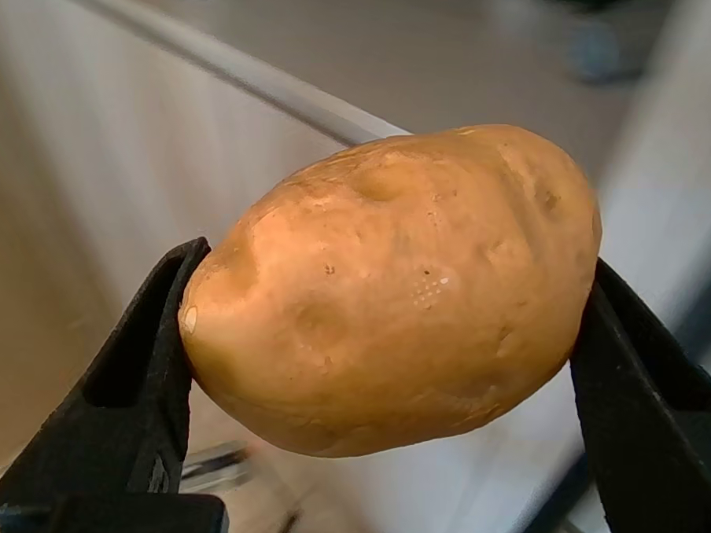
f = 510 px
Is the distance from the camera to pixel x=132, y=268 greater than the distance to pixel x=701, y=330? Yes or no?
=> yes
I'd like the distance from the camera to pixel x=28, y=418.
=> 132 centimeters
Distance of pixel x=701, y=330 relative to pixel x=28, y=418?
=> 152 centimeters
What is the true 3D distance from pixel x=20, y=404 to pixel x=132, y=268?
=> 46 centimeters
